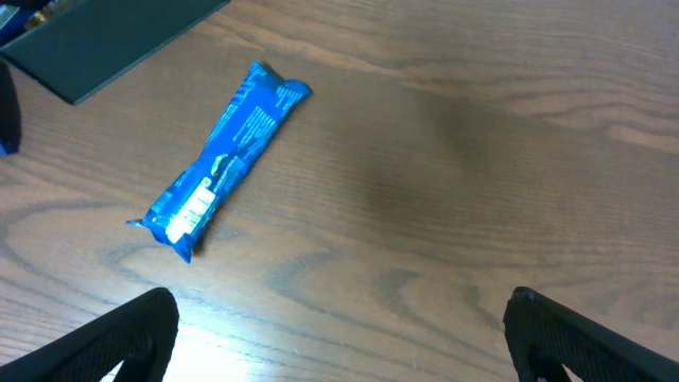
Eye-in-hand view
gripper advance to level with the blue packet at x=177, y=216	161 mm
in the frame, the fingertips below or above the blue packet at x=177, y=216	below
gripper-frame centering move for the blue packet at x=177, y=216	left 124 mm and down 59 mm
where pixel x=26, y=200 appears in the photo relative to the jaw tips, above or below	above
